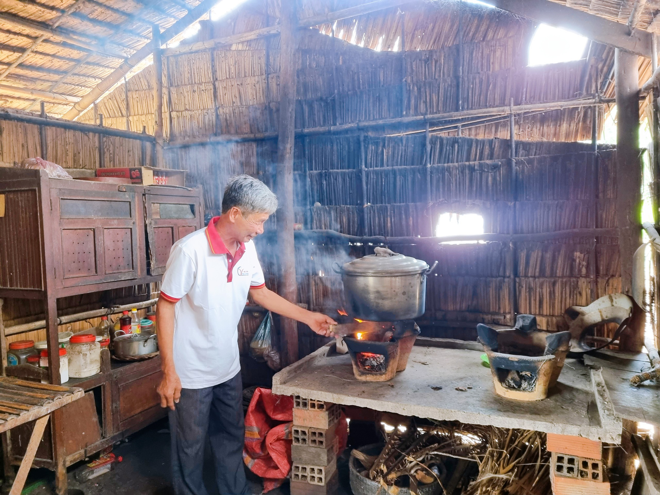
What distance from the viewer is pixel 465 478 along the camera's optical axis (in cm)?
360

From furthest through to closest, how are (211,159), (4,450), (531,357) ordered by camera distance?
(211,159)
(4,450)
(531,357)

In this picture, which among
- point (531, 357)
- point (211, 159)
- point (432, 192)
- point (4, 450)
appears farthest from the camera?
point (211, 159)

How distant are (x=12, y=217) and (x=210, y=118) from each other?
2.99m

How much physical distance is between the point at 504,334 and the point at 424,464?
124 cm

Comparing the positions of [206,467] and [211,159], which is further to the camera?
[211,159]

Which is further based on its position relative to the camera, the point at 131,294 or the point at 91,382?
the point at 131,294

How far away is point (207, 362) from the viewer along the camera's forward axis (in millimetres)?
3145

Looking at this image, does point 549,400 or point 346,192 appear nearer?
point 549,400

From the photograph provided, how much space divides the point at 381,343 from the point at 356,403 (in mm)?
472

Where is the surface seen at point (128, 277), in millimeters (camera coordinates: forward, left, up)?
(4473, 2055, -308)

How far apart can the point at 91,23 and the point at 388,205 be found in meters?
4.26

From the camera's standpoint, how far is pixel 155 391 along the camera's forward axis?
15.8 ft

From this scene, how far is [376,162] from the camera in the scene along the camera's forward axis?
5.43 metres

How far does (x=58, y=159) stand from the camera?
17.2 feet

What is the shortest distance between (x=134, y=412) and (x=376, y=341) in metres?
2.79

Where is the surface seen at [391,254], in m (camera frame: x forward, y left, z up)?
(3.77, -0.53, -0.06)

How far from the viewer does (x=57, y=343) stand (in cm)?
379

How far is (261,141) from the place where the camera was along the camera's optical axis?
5922 mm

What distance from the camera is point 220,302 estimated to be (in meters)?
3.13

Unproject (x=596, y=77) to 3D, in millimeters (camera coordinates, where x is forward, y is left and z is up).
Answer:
(4473, -2719, 1734)

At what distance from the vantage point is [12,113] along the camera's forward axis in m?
4.68

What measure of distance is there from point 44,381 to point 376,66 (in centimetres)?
481
